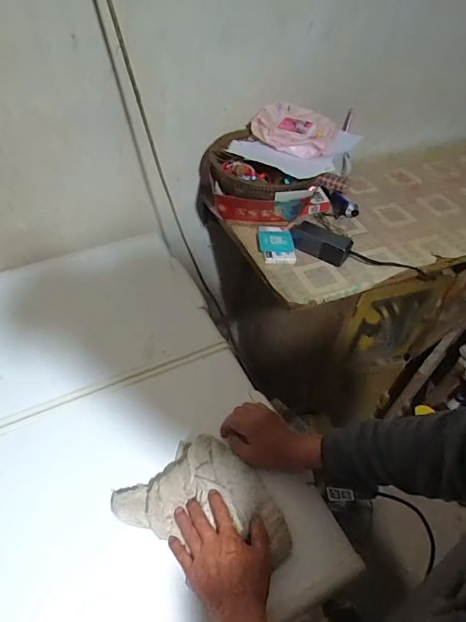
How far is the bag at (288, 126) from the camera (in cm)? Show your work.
Opposite edges: (252, 118), (331, 144)
Real size ≈ 20.2 cm
Size in the image = sqrt((331 - 252)^2 + (144 - 118)^2) = 83 px
Focal length ≈ 410 px
Distance from the camera = focal length * real size / size in the image = 410 * 20.2 / 83 = 99.8 cm
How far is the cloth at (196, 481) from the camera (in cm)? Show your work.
Opposite edges: (111, 494), (291, 543)
Real size ≈ 27.9 cm
Size in the image = sqrt((291 - 111)^2 + (543 - 494)^2) = 187 px
Distance from the camera = focal length * real size / size in the image = 410 * 27.9 / 187 = 61.2 cm
